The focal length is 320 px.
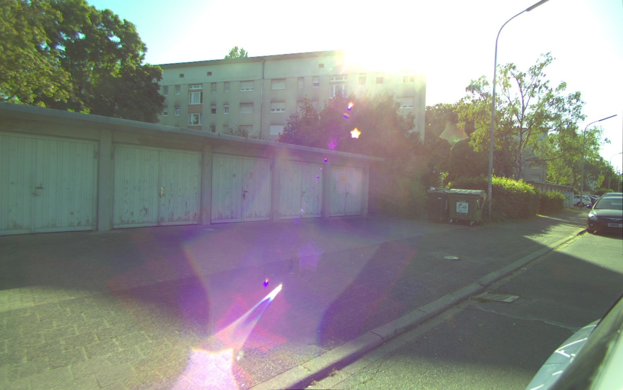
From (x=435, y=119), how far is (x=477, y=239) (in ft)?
173

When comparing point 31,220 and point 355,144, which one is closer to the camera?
point 31,220

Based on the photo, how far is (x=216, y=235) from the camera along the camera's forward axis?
852 cm

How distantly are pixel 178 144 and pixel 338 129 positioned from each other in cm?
905

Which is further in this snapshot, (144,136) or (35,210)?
(144,136)

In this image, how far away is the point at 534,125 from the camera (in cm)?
3500

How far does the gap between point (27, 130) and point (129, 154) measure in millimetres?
2177

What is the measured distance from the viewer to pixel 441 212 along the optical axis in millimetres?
13455

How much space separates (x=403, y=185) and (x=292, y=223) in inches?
267

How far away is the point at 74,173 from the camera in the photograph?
813 centimetres

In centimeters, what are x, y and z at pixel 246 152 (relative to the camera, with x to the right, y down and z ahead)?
(-215, -131, 1140)

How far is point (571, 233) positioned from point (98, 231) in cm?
1571

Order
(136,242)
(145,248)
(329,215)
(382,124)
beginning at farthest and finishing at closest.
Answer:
(382,124)
(329,215)
(136,242)
(145,248)

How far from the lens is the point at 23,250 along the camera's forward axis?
612 centimetres

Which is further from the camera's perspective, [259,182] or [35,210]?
[259,182]

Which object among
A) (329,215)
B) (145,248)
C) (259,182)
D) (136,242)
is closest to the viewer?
(145,248)

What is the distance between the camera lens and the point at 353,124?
15633 millimetres

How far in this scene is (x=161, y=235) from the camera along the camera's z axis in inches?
321

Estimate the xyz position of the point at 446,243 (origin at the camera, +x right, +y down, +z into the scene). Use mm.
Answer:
(3787, 1360, 8733)

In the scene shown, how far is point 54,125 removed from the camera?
25.4ft

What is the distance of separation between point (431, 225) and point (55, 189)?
39.2 feet

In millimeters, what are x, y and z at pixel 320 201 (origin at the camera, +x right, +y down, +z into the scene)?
(561, 405, 14117)

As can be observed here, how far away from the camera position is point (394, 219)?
14.2 metres
